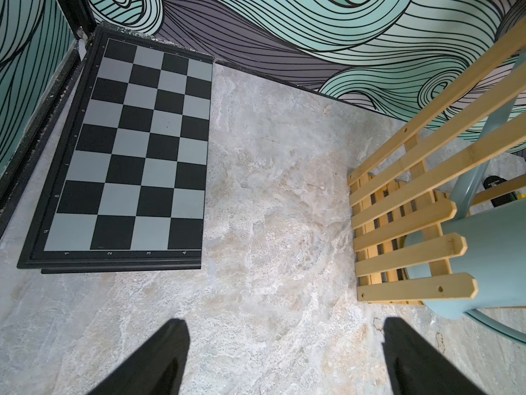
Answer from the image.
> Give the depth of the chessboard relative to the camera.
272mm.
